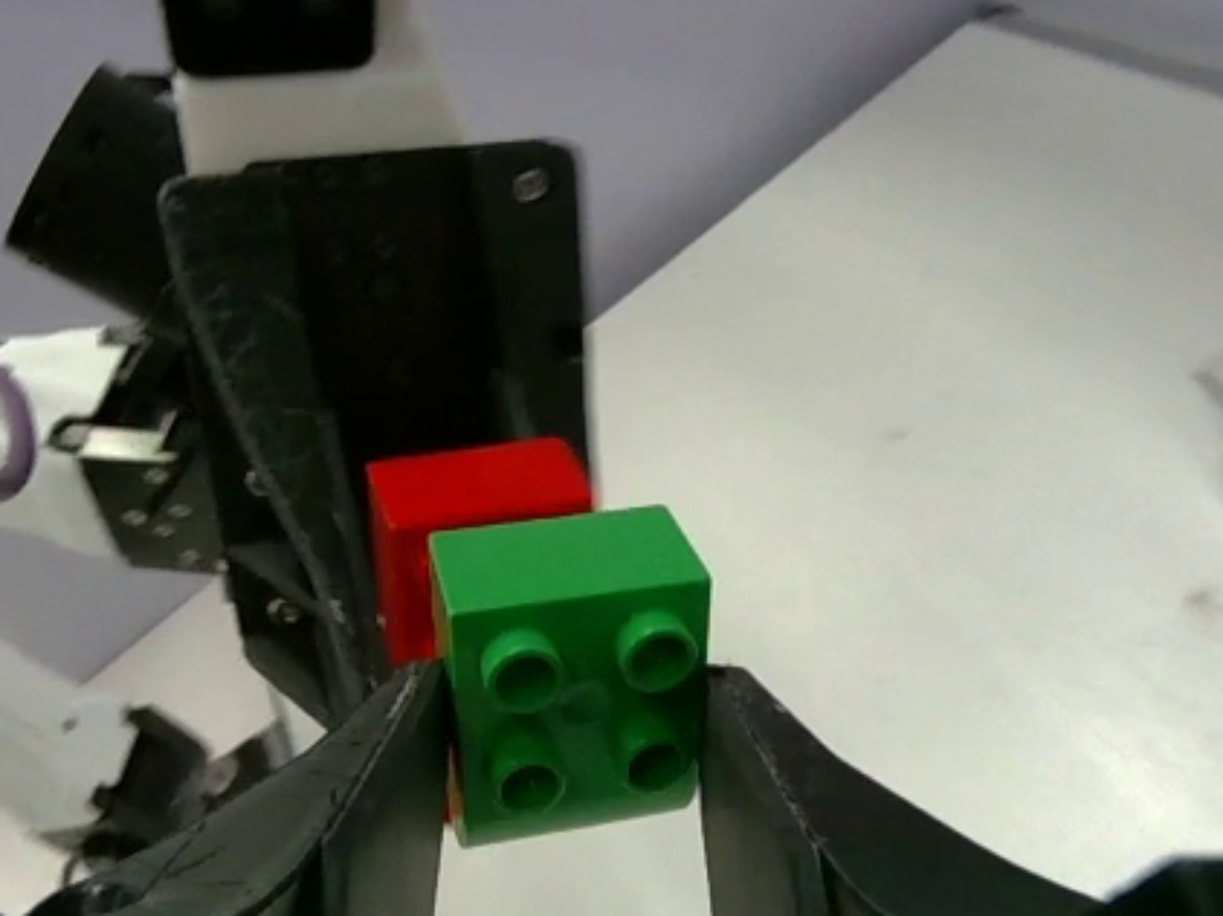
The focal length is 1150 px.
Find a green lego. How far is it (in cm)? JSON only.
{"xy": [572, 618], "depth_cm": 13.2}
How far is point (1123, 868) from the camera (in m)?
0.447
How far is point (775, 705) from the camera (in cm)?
12.3
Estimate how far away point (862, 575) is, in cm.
59.7
